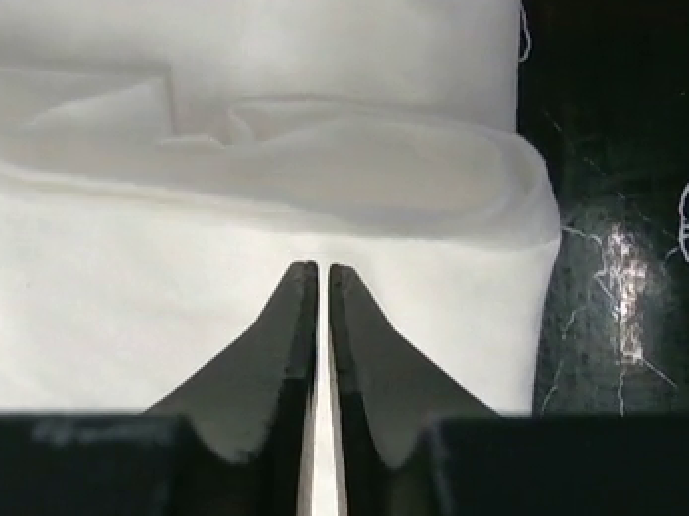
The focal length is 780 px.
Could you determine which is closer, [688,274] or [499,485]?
[499,485]

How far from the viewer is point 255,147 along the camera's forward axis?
0.201 meters

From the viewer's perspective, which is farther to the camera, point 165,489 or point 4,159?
point 4,159

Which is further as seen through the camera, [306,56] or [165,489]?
[306,56]

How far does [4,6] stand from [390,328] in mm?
164

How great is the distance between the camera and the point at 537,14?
0.179 metres

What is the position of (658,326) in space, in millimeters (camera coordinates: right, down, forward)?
(81, 17, 204)

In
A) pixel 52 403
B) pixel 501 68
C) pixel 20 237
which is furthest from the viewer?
pixel 52 403

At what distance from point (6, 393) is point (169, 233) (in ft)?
0.352

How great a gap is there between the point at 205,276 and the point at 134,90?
5.7 centimetres

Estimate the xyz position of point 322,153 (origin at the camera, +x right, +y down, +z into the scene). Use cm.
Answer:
(-0.6, -2.7, 19.6)

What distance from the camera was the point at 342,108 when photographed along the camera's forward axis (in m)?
0.194

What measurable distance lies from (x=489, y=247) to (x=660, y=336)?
2.12 inches

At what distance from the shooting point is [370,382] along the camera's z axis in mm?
92

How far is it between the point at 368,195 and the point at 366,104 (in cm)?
2.3

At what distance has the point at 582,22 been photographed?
17.6cm

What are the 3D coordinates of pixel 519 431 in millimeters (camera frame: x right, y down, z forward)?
(8, 8, 35)

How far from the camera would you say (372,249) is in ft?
0.666

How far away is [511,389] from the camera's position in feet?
0.718

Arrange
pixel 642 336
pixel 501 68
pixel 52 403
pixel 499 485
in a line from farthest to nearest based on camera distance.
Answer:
pixel 52 403 → pixel 642 336 → pixel 501 68 → pixel 499 485

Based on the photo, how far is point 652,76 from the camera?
0.581 feet

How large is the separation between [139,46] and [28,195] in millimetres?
54

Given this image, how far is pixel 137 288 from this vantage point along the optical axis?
0.235 meters
